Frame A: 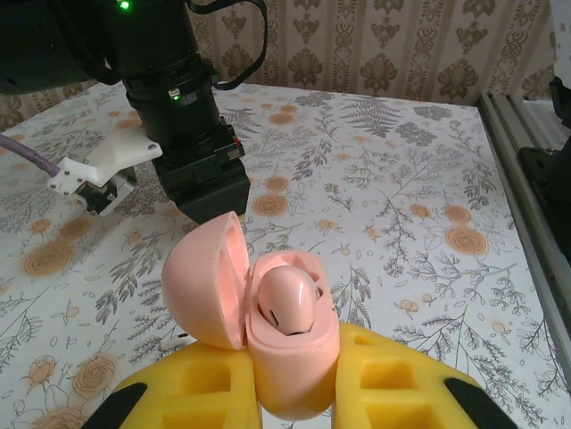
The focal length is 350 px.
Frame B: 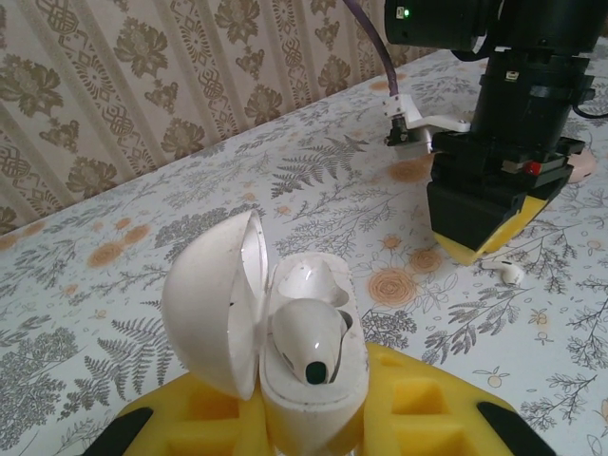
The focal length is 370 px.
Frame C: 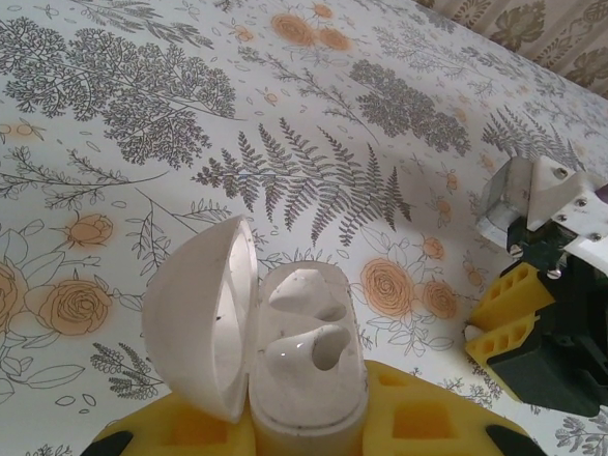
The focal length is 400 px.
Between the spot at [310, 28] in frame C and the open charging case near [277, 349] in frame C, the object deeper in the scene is the spot at [310, 28] in frame C.
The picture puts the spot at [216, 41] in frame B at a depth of 0.53m.
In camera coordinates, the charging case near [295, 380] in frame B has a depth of 0.06m.
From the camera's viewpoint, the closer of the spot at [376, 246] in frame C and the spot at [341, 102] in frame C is the spot at [376, 246] in frame C.
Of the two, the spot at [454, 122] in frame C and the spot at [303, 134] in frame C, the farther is the spot at [454, 122] in frame C.
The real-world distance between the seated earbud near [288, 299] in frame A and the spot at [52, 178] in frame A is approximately 0.23m.
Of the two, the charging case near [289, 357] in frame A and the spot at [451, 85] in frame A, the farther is the spot at [451, 85] in frame A.
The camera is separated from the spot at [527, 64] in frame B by 0.22m.
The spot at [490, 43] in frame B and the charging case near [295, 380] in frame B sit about 0.26m from each other.
